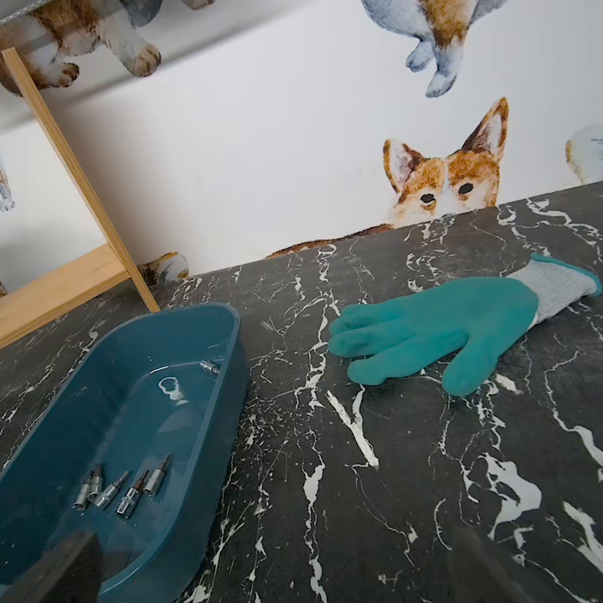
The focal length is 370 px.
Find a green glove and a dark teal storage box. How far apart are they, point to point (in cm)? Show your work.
Green glove: pixel (475, 314), depth ≈ 31.9 cm
Dark teal storage box: pixel (118, 418), depth ≈ 38.1 cm
Difference in the image plane ≈ 34.8 cm
Depth difference = 38.1 − 31.9 = 6.2 cm
Total distance = √(difference in the image plane² + depth difference²) = √(34.8² + 6.2²) = 35.3 cm
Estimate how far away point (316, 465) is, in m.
0.28
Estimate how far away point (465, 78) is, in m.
0.43
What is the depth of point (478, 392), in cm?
28.6
